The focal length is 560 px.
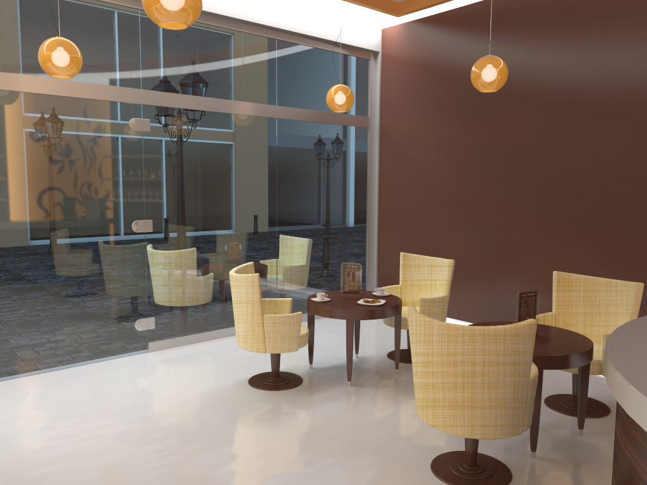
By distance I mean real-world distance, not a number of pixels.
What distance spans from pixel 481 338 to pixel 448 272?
252cm

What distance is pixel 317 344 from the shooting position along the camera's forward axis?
6.08 metres

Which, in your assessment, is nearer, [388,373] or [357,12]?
[388,373]

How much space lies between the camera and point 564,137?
5.61 metres

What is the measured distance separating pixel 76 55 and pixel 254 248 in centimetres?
301

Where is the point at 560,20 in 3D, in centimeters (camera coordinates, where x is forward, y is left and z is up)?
(558, -236, 221)

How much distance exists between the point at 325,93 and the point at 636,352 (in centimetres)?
556

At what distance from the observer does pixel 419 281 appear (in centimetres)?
589

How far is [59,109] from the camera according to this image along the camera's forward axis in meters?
5.01

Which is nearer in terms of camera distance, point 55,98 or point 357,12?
point 55,98

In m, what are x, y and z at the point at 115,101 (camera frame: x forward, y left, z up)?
(5.33, 1.98, 1.34)

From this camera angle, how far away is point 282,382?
4846mm

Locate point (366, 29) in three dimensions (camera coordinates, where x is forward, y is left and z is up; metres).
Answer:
(7.29, -0.56, 2.77)

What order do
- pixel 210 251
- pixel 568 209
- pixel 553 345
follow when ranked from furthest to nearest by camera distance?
pixel 210 251 → pixel 568 209 → pixel 553 345

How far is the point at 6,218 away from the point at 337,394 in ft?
10.5

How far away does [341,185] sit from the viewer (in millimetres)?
7342

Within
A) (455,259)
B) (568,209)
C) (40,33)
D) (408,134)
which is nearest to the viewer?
(40,33)

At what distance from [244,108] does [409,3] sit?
8.18 feet

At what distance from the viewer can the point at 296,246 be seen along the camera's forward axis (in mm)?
6926

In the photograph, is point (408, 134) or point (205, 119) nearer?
point (205, 119)

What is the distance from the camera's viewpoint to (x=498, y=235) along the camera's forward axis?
6.31 meters

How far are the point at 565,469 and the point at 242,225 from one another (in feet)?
13.5

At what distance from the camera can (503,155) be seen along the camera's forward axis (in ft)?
20.3
